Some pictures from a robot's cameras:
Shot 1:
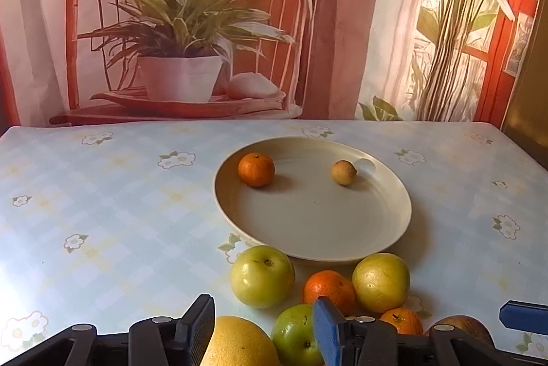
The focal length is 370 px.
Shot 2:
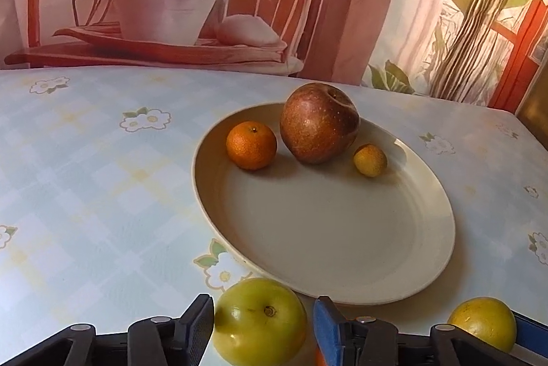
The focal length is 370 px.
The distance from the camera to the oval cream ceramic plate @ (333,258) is 0.236 m.
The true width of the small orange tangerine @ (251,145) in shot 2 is 0.038 m.
